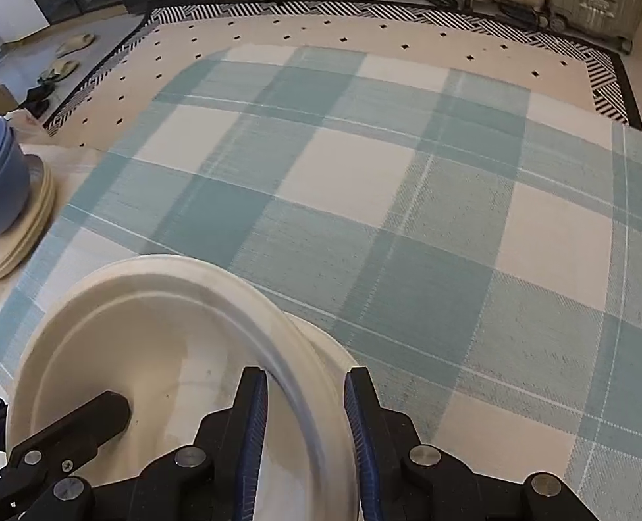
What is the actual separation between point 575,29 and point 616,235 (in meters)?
1.434

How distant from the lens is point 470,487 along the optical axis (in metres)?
0.066

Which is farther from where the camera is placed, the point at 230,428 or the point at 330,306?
the point at 330,306

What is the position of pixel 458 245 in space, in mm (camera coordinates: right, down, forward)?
(89, -10, 252)

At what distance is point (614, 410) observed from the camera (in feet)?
0.597

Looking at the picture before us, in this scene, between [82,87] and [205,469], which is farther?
[82,87]

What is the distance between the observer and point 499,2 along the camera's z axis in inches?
47.04

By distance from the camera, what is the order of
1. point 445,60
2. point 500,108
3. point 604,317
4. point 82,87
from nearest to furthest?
point 604,317, point 500,108, point 445,60, point 82,87

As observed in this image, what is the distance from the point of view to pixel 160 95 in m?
0.397

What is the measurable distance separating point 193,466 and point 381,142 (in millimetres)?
280

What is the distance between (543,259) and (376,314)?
0.387 feet

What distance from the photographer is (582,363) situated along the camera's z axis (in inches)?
7.91

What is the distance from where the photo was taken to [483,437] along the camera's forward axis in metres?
0.193

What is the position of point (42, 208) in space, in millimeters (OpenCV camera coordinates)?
(-363, -75, 437)

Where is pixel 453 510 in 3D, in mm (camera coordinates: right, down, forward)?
(25, 45, 60)

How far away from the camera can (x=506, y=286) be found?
0.233m

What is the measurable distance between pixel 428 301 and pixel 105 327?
17.7 centimetres

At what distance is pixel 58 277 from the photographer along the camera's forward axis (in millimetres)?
294

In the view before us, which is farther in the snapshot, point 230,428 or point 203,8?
point 203,8

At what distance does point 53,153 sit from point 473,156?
603 millimetres

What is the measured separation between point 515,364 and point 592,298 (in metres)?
0.073

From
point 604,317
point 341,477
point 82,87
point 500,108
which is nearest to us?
point 341,477

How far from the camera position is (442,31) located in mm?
1189
